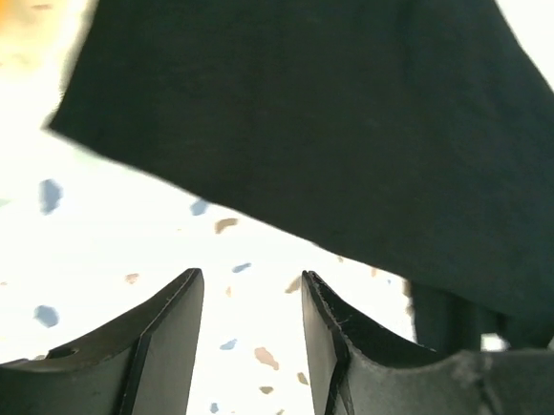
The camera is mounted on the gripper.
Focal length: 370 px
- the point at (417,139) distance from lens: 31.6 centimeters
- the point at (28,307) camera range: 21.6 centimeters
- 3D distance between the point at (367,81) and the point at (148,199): 18.7 centimeters
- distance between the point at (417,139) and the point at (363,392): 29.4 centimeters
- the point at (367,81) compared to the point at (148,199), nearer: the point at (148,199)
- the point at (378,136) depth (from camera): 30.1 centimeters
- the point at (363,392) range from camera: 5.6 centimeters
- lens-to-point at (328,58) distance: 27.7 centimeters
